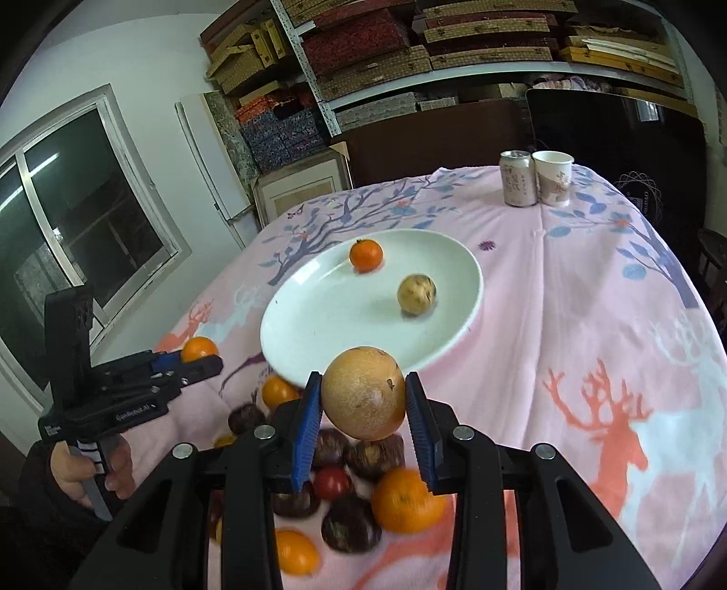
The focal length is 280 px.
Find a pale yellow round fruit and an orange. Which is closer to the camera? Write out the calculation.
Pale yellow round fruit: pixel (362, 390), depth: about 10.8 cm
Orange: pixel (402, 503), depth: about 13.3 cm
Compare the depths: 10.8 < 13.3
Closer to the camera: pale yellow round fruit
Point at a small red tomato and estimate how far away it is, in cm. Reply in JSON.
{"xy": [331, 484], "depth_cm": 16.8}
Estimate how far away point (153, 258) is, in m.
1.13
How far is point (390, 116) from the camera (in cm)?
106.9
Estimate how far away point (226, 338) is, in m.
0.39
